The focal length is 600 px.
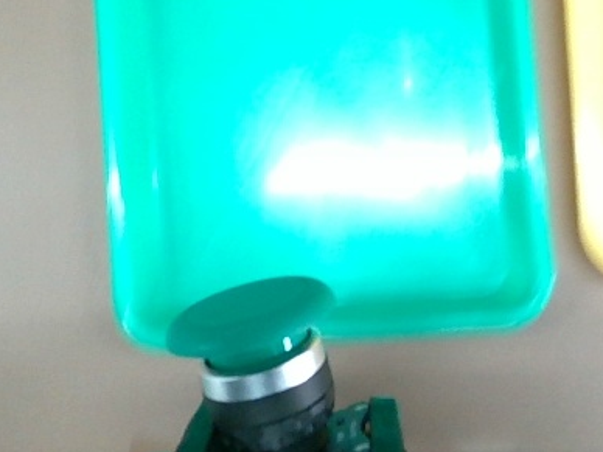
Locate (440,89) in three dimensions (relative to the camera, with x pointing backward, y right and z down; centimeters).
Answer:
(-34.9, 8.3, -8.1)

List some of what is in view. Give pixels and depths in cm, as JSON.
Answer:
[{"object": "green tray", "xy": [308, 42], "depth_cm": 36.3}, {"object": "green-capped button", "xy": [249, 314], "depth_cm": 14.3}]

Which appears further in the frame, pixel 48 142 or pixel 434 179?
pixel 48 142

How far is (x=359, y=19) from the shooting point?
1.176 ft

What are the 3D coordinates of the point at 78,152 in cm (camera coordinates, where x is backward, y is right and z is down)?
(-38.7, -14.0, -4.6)

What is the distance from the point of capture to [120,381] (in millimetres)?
383

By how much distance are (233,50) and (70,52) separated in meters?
0.11

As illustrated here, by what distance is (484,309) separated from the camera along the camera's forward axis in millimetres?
332

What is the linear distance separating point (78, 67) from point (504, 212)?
27.8 centimetres

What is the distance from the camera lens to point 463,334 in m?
0.35

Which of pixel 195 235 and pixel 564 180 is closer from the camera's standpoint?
pixel 564 180

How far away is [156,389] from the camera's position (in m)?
0.38

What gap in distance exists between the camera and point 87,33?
387mm

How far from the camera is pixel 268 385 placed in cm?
12.8

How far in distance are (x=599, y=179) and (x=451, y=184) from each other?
0.264ft

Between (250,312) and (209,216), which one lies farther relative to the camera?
(209,216)

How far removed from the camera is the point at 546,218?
32.5 cm

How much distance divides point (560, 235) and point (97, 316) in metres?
0.29
